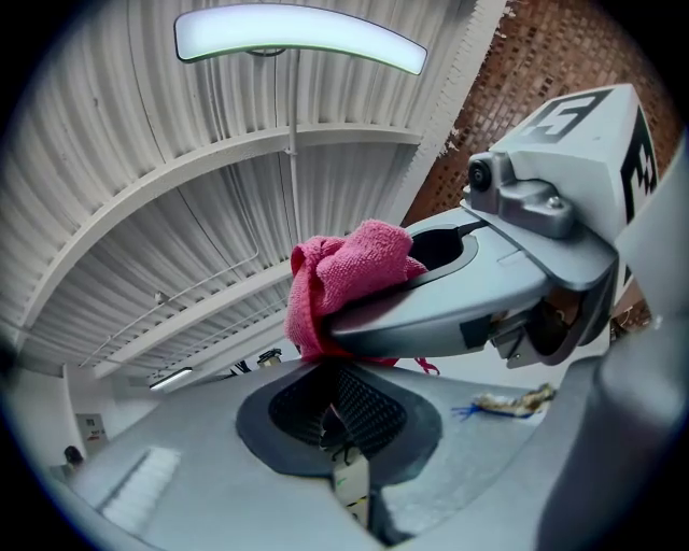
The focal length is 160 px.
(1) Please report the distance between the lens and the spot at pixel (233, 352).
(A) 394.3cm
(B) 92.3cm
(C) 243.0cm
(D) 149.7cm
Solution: C
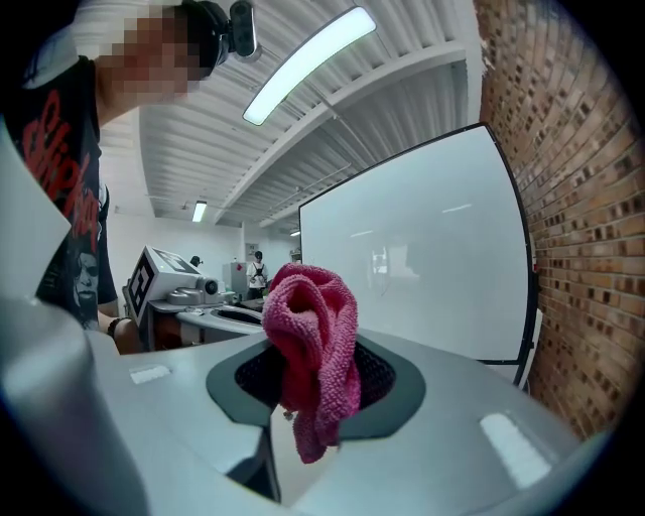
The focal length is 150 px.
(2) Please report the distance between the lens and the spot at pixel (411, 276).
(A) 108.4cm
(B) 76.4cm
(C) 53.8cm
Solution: C
